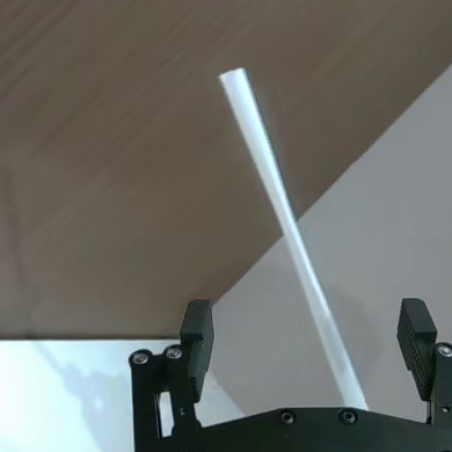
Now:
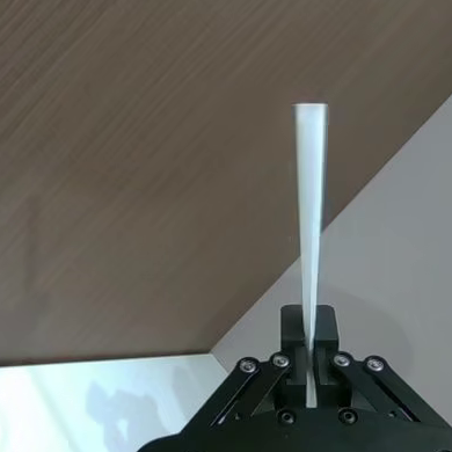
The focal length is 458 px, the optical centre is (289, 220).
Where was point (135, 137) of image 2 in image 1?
[118, 115]
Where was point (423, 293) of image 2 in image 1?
[392, 280]
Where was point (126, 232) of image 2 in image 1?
[106, 210]
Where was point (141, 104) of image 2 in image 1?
[126, 83]
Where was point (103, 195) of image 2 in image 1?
[85, 171]
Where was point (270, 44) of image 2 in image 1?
[251, 31]
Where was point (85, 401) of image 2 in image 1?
[60, 379]
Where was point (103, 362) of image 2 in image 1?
[78, 343]
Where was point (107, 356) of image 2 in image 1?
[82, 337]
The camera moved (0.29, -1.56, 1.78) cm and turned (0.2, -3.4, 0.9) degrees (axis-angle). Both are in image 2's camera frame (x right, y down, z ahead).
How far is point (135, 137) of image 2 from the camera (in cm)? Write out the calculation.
In image 1: (118, 115)
Lens distortion: small
Without the rotation = (118, 115) rotated by (-0.2, 3.4, -0.9) degrees = (147, 121)
Shift in y = 121 - 137 = -16 px
Pixels from centre = 121 - 220 = -99 px
Depth = (focal length · move down - pixels from centre · move ahead) / shift = (458 · (-1.56) - (-99) · 1.78) / (-16) = (-714.48 - (-176.22)) / (-16) = -538.26 / (-16) = 33.6 cm
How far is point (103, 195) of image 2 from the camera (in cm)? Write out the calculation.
In image 1: (85, 171)
Lens distortion: small
Without the rotation = (85, 171) rotated by (-0.2, 3.4, -0.9) degrees = (116, 177)
Shift in y = 177 - 195 = -18 px
Pixels from centre = 177 - 220 = -43 px
Depth = (focal length · move down - pixels from centre · move ahead) / shift = (458 · (-1.56) - (-43) · 1.78) / (-18) = (-714.48 - (-76.54)) / (-18) = -637.94 / (-18) = 35.4 cm
